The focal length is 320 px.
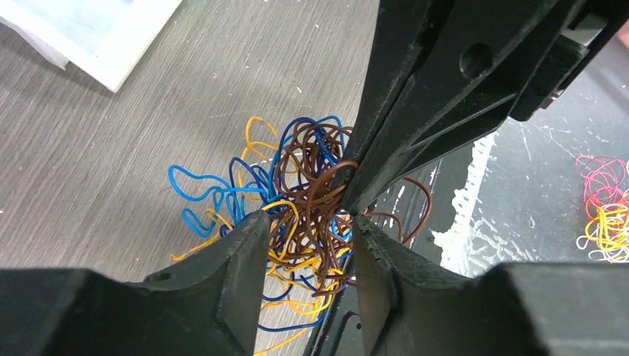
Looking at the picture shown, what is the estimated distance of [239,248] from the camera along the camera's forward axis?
97mm

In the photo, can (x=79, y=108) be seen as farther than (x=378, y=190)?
Yes

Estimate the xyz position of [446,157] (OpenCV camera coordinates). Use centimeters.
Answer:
(16.1, -2.7, 38.9)

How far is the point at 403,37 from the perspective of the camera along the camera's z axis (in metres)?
0.098

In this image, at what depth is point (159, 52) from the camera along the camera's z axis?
0.301 meters

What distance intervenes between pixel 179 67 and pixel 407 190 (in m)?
0.273

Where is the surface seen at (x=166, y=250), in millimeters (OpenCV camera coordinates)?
(-133, 63, 287)

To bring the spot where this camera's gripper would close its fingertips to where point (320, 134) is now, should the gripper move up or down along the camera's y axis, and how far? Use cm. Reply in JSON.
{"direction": "up", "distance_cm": 4.1}

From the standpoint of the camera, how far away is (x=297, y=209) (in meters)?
0.154

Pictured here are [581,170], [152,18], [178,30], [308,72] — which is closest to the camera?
[152,18]

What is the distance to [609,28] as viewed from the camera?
0.309 ft

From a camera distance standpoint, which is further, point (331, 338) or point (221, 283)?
point (331, 338)

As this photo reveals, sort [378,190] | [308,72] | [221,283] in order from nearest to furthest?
[221,283] < [378,190] < [308,72]

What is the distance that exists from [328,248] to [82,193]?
0.778 feet

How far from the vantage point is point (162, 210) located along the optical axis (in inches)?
11.38

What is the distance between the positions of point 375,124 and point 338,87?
253 mm

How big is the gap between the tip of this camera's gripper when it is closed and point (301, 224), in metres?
0.007

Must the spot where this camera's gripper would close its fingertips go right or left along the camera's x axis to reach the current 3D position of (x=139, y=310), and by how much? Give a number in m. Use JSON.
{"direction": "left", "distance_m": 0.016}

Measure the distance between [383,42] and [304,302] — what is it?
275mm

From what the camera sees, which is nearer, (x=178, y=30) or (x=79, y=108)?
(x=79, y=108)

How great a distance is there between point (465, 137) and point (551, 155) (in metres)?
0.405

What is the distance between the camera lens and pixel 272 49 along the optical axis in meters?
0.337

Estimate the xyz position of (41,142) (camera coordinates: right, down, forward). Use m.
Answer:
(-0.228, -0.031, 0.265)

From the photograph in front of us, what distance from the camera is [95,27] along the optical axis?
28.4cm

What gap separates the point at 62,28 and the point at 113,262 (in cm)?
20.8

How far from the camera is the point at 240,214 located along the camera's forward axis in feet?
1.005

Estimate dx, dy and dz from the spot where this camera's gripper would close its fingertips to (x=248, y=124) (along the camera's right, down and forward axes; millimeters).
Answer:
(-63, -74, 171)
